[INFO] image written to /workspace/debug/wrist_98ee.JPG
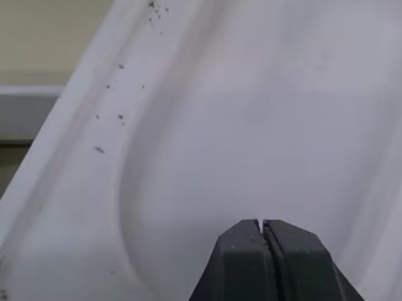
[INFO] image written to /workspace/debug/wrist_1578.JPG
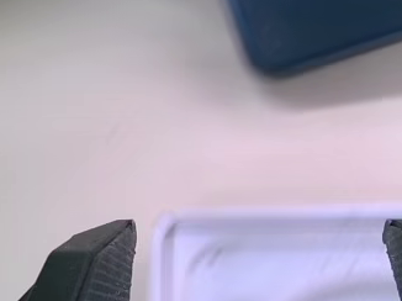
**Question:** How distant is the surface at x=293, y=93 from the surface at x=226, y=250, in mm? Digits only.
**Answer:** 68

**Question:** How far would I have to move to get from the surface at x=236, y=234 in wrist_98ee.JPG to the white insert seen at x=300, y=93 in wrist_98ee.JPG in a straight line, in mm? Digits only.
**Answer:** 47

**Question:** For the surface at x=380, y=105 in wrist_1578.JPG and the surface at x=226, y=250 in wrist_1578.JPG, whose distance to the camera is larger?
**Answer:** surface at x=380, y=105 in wrist_1578.JPG

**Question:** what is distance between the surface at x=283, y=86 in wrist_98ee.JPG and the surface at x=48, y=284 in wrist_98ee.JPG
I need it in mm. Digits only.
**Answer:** 70

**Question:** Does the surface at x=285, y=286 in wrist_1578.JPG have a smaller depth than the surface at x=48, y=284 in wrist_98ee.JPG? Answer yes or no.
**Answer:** No

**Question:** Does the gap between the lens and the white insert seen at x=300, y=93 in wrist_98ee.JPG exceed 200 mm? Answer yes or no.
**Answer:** No

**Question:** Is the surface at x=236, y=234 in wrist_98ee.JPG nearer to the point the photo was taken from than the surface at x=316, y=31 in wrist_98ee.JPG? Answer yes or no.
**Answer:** Yes

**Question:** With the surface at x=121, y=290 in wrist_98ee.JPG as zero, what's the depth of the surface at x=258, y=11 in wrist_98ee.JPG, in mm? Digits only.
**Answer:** 32

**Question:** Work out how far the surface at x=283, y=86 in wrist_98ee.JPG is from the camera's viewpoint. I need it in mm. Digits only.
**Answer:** 120

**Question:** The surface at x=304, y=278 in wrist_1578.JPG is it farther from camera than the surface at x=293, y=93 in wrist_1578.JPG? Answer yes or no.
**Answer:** No

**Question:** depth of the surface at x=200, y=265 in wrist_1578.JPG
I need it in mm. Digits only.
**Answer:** 146

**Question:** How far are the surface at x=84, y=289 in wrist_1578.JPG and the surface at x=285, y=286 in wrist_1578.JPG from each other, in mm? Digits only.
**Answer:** 86

